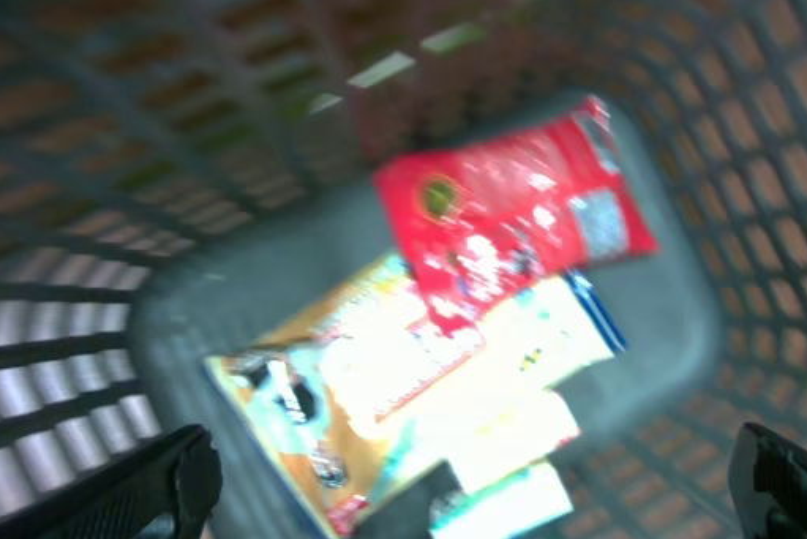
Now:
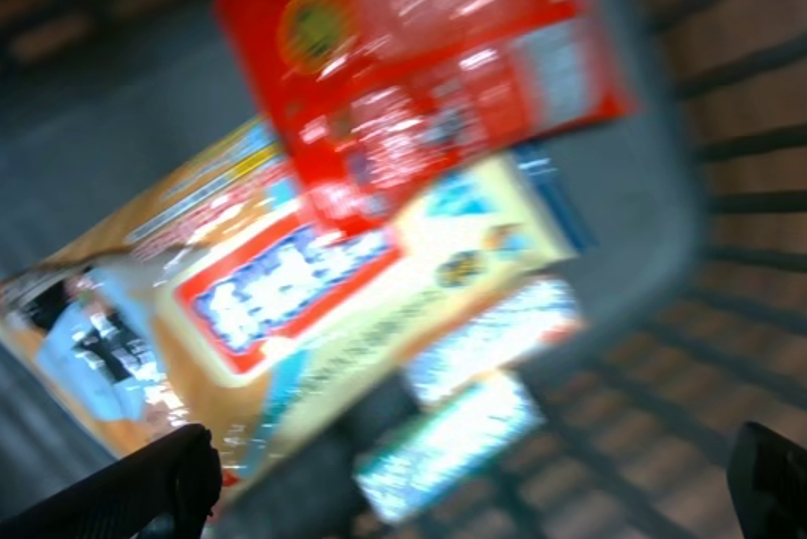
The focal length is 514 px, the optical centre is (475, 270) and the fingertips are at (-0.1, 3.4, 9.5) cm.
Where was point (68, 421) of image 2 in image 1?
[257, 450]
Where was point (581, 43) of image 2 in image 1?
[620, 202]
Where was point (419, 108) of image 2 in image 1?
[502, 246]
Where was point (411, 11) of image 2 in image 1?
[501, 184]
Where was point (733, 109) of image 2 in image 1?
[736, 251]
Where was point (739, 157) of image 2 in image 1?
[745, 286]
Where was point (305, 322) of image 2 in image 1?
[420, 393]
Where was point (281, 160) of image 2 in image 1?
[409, 280]
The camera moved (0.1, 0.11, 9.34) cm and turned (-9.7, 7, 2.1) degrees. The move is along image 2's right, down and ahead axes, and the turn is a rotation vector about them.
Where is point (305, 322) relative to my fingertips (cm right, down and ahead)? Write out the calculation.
Match in image 1: (420, 393)
Lens distortion: small
Without the rotation = (420, 393) rotated by (9.7, -7, -2.1) degrees = (360, 308)
Disparity in x = 360 - 305 = 55 px
Pixels from centre = 360 - 475 = -115 px
Depth = (focal length * move right - pixels from centre * move ahead) / disparity = (514 * 0.1 - (-115) * 9.34) / 55 = (51.4 - (-1074.1)) / 55 = 1125.5 / 55 = 20.5 cm
Right of the camera = (x - centre x) * depth / focal length = (305 - 475) * 20.5 / 514 = -6.8 cm
Down from the camera = (y - centre y) * depth / focal length = (322 - 270) * 20.5 / 514 = 2.1 cm
From the fingertips = (right, down, depth) - fingertips = (-6.8, 2.1, 20.5) - (-0.1, 3.4, 9.5) = (-6.7, -1.3, 11.0) cm
If I closed now, would that point be between the fingertips? no
